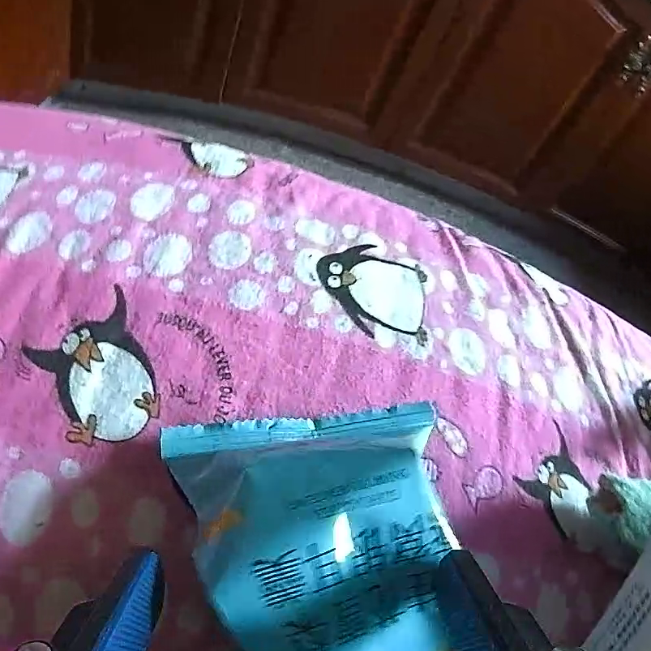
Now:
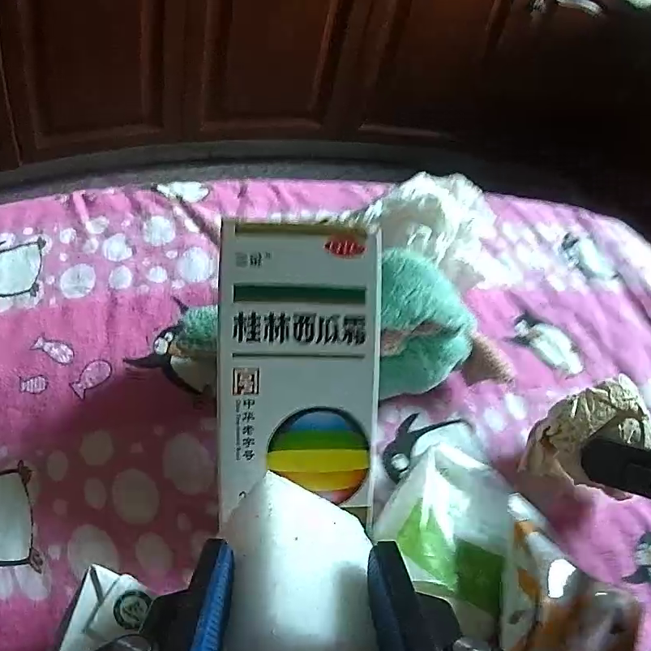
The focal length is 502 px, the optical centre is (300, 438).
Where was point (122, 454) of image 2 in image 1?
[507, 586]
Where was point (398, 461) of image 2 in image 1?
out of view
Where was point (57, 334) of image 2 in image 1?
[451, 412]
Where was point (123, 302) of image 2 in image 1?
[515, 405]
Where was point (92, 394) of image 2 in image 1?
[483, 506]
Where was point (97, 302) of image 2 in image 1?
[489, 391]
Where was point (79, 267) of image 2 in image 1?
[468, 334]
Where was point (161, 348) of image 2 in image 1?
[544, 476]
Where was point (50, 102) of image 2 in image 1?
[275, 55]
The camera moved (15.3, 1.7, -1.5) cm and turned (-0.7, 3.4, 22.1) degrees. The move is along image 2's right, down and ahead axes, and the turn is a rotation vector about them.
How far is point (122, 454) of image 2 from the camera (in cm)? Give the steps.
Same point in image 1: (507, 586)
Lens distortion: too large to triangulate
Depth by eye ≈ 19.1 cm
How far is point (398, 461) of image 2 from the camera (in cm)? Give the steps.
Same point in image 1: out of view, so can't triangulate
Depth by eye ≈ 20.7 cm
